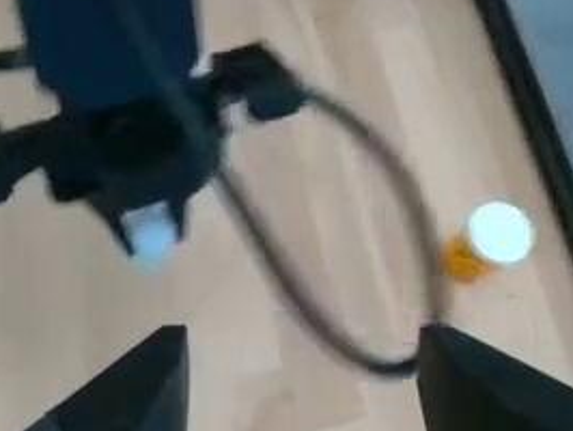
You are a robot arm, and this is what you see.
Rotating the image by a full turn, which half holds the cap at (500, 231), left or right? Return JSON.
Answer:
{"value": "right"}
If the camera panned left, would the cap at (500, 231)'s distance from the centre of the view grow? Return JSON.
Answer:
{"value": "yes"}
